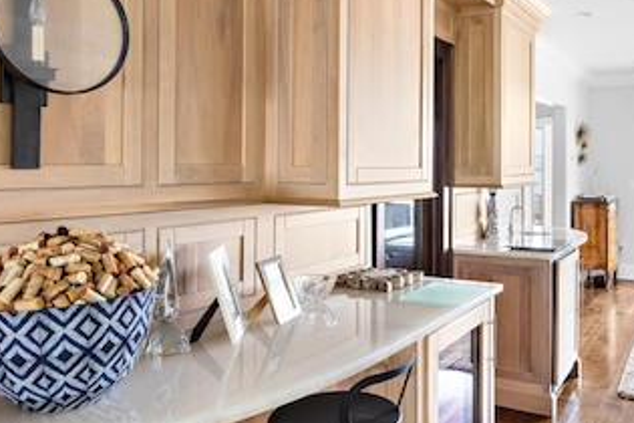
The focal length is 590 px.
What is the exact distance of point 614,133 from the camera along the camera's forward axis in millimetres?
6862

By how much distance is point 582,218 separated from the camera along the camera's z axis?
6.14 metres

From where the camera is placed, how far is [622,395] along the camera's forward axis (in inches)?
139

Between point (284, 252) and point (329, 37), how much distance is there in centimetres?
82

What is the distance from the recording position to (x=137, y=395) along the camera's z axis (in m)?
1.42

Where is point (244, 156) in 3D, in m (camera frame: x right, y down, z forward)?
(-0.22, -0.19, 2.00)

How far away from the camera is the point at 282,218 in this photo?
2.24 m

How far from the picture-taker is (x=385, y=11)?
2.11 meters

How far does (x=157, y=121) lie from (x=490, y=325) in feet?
5.06

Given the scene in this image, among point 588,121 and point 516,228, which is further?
point 588,121

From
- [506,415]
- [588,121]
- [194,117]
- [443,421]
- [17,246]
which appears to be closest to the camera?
[17,246]

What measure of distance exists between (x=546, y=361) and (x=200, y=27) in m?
2.65

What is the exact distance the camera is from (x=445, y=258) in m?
3.47

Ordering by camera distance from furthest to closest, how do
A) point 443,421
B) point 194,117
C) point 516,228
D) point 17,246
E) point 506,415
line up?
point 516,228 → point 506,415 → point 443,421 → point 194,117 → point 17,246

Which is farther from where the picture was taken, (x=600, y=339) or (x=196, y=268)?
(x=600, y=339)

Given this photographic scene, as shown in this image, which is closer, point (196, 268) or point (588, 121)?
point (196, 268)

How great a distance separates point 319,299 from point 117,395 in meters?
0.79

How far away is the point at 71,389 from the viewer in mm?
1310

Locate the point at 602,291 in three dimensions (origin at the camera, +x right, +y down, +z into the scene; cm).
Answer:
(321, 90, 630)

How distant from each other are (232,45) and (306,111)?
31 centimetres

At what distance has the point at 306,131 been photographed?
1978 millimetres

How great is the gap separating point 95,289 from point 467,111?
8.40 feet

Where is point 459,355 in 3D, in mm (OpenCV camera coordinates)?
(562, 552, 2285)
